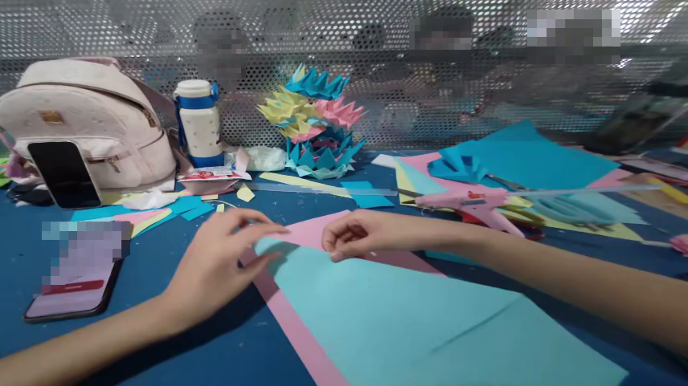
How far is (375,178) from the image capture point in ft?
1.842

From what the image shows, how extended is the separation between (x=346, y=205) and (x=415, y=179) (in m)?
0.185

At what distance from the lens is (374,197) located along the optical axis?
0.495 m

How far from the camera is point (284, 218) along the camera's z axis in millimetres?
393

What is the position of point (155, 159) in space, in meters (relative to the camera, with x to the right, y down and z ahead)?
(-0.333, -0.082, 0.374)

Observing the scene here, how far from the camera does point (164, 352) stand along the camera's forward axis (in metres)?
0.191

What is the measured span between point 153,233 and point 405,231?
0.323 meters

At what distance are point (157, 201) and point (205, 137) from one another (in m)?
0.187

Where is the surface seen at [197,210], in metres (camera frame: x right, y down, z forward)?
(-0.232, 0.040, 0.361)

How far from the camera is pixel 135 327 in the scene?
157 mm

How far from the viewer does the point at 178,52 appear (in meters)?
2.380

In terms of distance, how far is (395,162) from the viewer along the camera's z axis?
0.634 m

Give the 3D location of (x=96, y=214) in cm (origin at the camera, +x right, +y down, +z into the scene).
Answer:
(-38.1, 4.8, 29.2)

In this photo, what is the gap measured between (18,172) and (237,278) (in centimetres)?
44.5

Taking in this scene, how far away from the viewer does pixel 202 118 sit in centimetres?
39.5

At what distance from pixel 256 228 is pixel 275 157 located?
327 mm

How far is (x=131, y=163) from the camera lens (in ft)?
1.070

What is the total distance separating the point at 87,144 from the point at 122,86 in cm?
13.0
